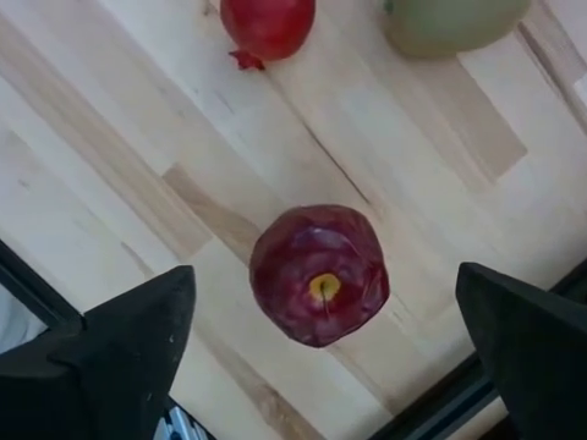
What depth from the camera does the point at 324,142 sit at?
23.6 cm

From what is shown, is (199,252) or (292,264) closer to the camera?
(292,264)

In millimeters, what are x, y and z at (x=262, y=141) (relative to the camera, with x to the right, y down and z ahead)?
(-18, -47, 235)

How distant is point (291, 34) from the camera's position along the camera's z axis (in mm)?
190

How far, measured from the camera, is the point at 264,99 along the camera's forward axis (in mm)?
231

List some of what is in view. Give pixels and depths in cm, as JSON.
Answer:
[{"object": "dark red apple", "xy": [319, 274], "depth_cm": 17.1}]

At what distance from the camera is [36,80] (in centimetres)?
22.4

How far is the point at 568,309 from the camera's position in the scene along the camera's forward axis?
0.249ft

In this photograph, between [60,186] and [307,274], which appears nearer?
[307,274]

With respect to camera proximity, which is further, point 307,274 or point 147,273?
point 147,273

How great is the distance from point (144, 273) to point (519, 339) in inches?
8.50

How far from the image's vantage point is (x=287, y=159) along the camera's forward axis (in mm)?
238

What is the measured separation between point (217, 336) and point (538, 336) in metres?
0.211

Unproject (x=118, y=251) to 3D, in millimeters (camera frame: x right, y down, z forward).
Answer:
(-107, 19, 244)

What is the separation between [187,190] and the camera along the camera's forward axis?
239 mm

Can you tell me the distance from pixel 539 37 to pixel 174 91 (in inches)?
8.48

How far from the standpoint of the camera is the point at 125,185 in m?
0.237

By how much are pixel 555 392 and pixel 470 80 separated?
0.204 m
